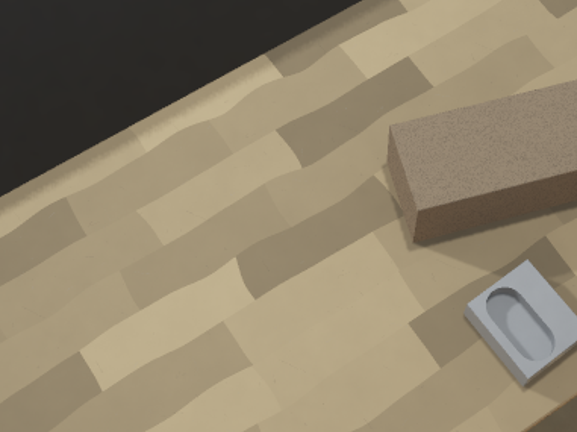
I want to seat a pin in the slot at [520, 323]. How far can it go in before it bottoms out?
About 0.7 inches
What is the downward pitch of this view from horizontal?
About 67 degrees
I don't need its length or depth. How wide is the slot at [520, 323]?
About 1.7 inches
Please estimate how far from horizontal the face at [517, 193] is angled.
About 89 degrees
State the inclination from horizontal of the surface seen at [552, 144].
About 0 degrees
